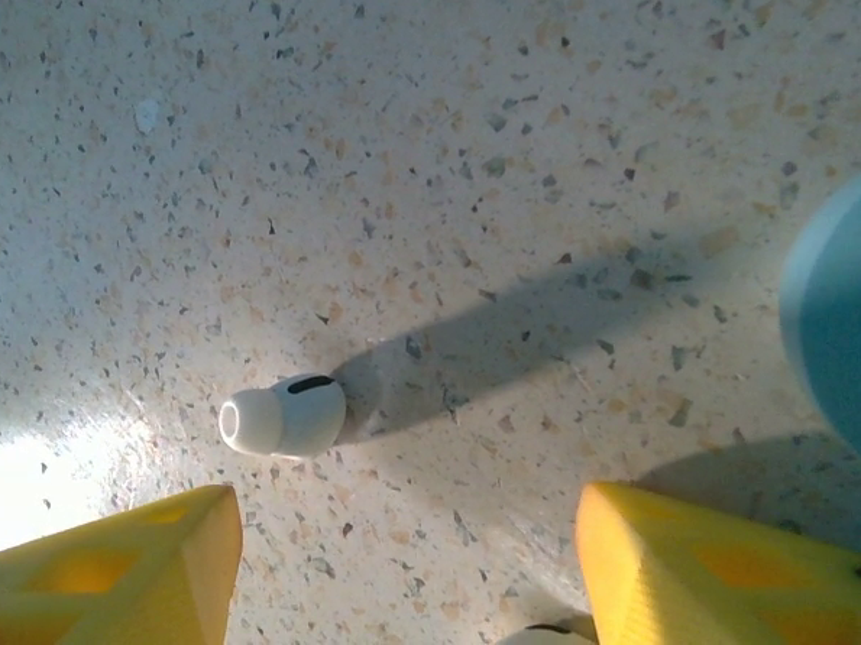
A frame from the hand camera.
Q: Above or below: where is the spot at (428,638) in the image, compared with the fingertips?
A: The spot at (428,638) appears below the fingertips in the image.
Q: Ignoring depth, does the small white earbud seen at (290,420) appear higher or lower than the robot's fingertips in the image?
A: In the image, the small white earbud seen at (290,420) appears higher than the robot's fingertips.
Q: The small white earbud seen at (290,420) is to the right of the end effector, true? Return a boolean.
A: false
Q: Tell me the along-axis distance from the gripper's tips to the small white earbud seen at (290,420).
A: Looks like 0.5 in.
